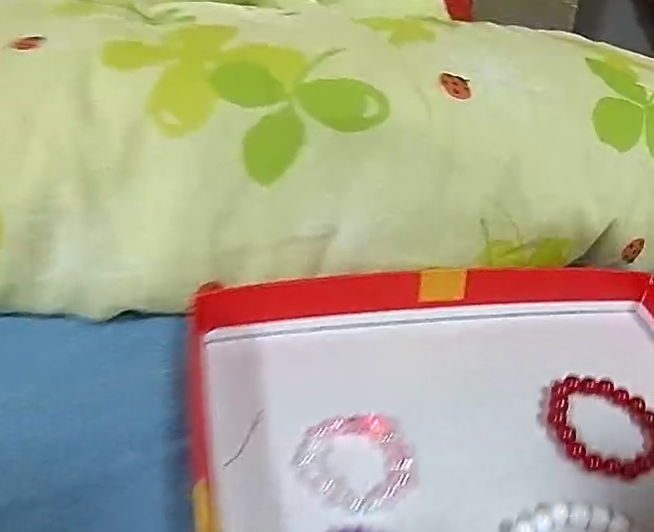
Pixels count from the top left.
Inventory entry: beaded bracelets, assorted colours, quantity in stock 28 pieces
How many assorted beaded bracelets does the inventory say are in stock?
28 pieces
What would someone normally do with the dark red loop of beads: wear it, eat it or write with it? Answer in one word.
Wear
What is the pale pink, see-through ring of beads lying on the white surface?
A beaded bracelet
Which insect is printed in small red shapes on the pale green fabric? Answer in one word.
Ladybug
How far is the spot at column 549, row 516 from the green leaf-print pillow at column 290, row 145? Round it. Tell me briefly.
Roughly 21 cm in a straight line.
